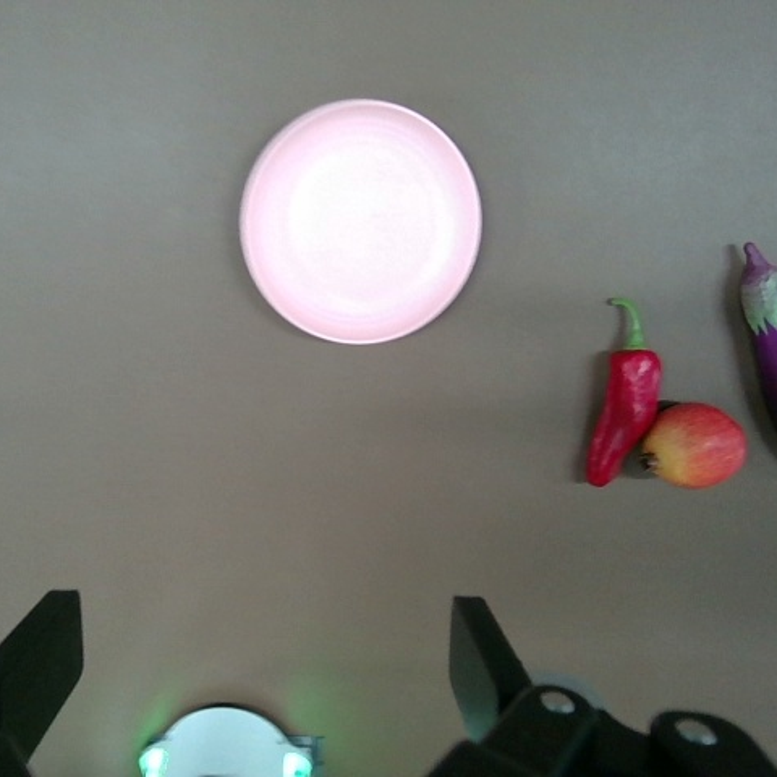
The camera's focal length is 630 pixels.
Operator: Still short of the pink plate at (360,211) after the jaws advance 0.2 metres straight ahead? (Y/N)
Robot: Y
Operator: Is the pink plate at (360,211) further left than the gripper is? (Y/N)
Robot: N
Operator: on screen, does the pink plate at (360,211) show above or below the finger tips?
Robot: above
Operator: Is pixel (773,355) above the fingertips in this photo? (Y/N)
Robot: Y
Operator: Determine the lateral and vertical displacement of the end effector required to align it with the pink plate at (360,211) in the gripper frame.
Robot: right by 0.056 metres / up by 0.187 metres
